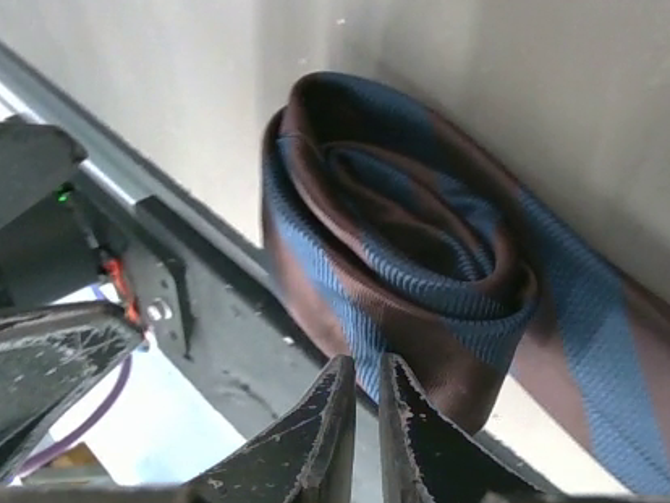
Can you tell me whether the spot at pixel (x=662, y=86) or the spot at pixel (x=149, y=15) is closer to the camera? spot at pixel (x=662, y=86)
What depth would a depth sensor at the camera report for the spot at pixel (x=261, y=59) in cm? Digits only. 20.8
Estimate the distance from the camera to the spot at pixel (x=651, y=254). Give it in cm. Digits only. 13.1
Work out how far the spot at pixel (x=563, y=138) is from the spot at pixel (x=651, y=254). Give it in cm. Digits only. 3.1
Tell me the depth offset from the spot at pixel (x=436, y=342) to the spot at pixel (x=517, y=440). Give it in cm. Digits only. 6.0
